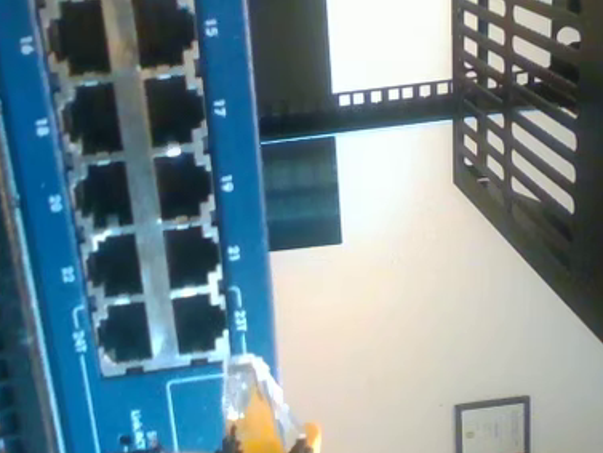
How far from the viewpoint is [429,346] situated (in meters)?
3.121

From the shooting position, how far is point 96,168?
0.572 ft

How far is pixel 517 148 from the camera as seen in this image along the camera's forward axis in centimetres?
49.9

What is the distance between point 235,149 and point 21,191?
0.127 ft

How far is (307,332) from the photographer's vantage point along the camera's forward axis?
300.8 centimetres

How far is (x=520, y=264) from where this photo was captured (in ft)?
10.063

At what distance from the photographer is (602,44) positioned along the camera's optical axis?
389mm

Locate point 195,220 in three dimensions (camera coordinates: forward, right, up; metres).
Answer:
(0.180, -0.020, 0.001)

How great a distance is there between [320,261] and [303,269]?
0.192 ft

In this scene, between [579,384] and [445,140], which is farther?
[579,384]

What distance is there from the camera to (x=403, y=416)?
10.472 ft

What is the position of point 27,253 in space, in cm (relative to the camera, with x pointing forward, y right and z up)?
(17.6, -5.0, -0.5)

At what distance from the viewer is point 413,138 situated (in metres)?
2.867

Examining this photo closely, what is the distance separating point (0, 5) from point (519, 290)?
304.1 cm

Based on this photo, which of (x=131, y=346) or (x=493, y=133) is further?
(x=493, y=133)

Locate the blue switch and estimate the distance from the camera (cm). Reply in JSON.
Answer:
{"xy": [135, 138], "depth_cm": 17.2}

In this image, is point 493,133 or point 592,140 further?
point 493,133

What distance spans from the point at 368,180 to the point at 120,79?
2.731 metres
